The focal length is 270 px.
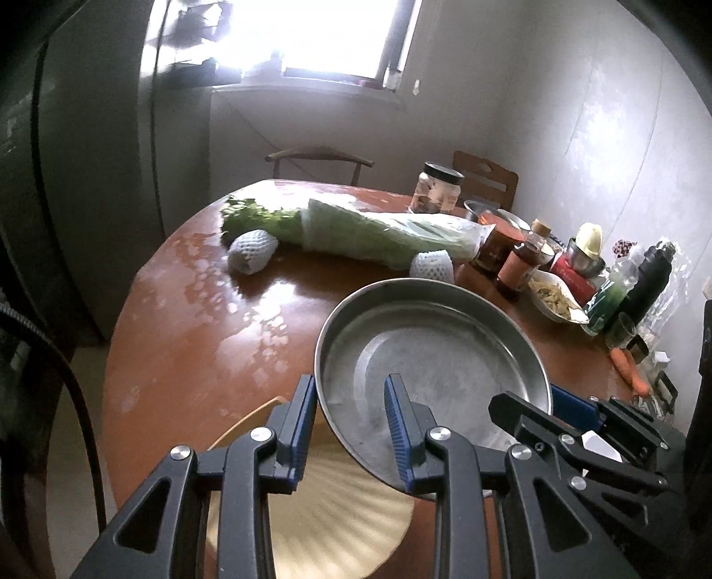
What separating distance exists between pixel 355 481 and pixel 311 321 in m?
0.186

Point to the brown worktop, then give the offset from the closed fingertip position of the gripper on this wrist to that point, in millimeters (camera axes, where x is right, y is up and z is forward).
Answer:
[200,356], offset (-155, -12, 116)

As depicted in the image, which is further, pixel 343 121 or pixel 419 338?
pixel 343 121

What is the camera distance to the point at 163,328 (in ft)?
0.844

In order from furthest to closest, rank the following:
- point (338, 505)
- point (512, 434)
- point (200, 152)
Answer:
point (200, 152)
point (338, 505)
point (512, 434)

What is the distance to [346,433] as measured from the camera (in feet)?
0.396

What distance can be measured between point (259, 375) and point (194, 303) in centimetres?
13.3

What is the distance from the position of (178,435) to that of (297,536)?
13.0 cm

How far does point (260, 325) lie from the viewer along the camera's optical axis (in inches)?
11.57

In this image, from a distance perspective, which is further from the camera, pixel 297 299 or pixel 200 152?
pixel 200 152

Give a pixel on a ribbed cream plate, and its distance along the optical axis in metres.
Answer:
(329, 503), 0.167 metres

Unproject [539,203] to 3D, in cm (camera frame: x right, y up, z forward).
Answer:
(91.4, 52.7, 103.7)

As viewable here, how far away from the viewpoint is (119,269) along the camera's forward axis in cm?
66.1

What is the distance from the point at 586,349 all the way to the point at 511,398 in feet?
1.591

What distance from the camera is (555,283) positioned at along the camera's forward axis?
1.638 ft

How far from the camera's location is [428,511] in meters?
0.184

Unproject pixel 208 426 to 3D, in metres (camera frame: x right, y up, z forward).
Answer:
(-0.126, -0.101, 0.200)

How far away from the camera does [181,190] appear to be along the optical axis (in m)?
0.793

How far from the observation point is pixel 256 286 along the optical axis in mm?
337
